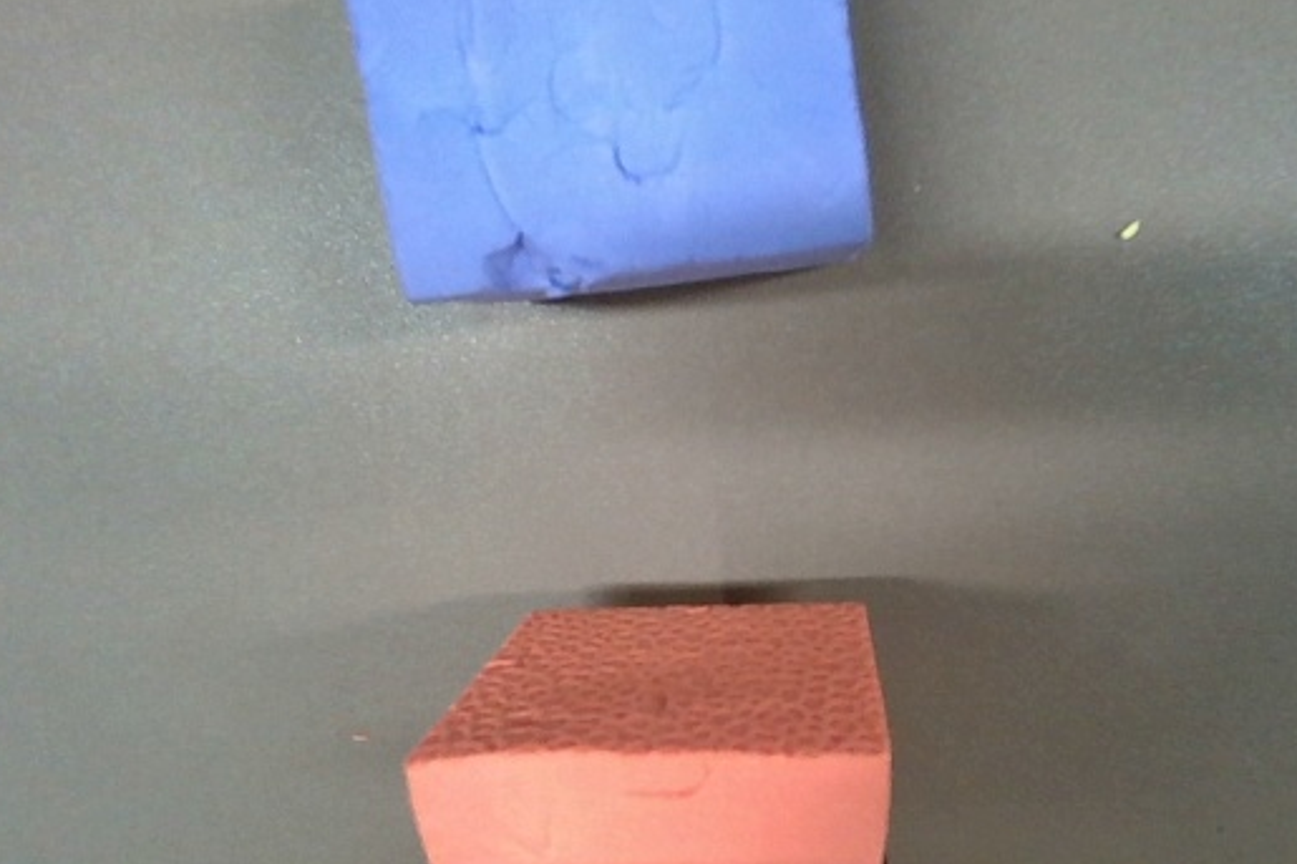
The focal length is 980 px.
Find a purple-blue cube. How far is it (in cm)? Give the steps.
Pixel: (605, 104)
Endpoints: (370, 128), (856, 77)
Apparent size = sqrt((856 - 370)**2 + (128 - 77)**2) = 489 px
Actual size ~ 6.1 cm
Depth = focal length * actual size / apparent size = 980 * 6.1 / 489 = 12.2 cm
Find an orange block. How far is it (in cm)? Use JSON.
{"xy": [661, 799], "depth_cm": 12.4}
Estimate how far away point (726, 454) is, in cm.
18.9
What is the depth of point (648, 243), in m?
0.12
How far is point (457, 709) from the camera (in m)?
0.14
